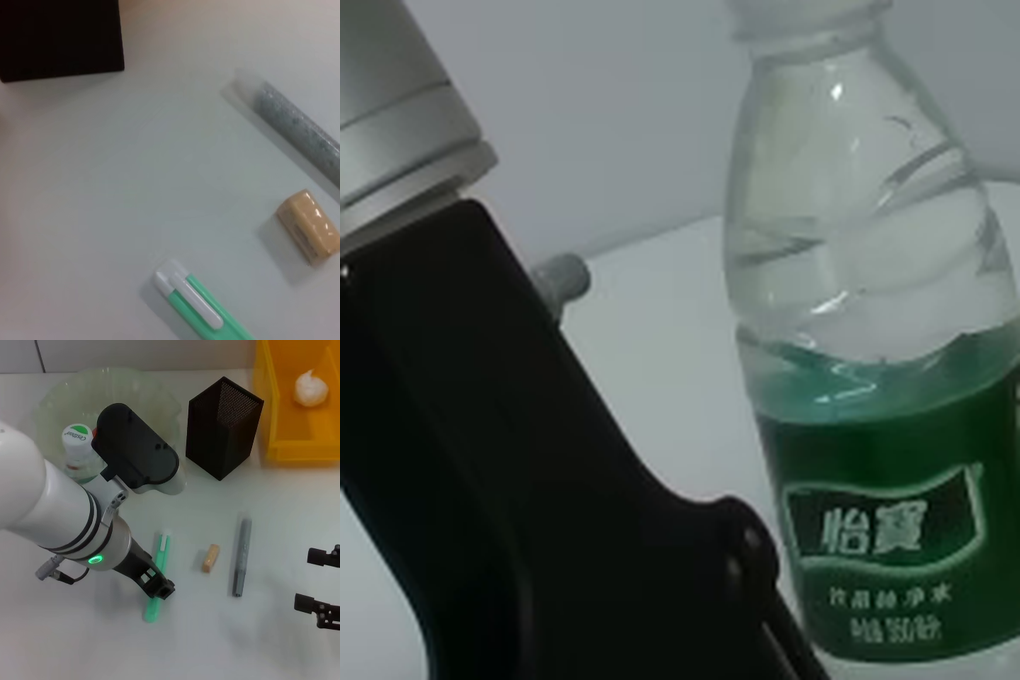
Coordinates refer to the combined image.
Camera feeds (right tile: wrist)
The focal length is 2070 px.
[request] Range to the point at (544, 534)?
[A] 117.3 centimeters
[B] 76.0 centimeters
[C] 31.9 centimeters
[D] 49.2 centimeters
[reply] C
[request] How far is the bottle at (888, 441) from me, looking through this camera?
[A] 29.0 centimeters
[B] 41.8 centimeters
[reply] B
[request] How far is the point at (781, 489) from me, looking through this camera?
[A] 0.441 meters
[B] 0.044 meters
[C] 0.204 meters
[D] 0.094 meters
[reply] A
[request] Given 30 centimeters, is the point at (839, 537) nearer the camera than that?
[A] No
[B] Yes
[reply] A
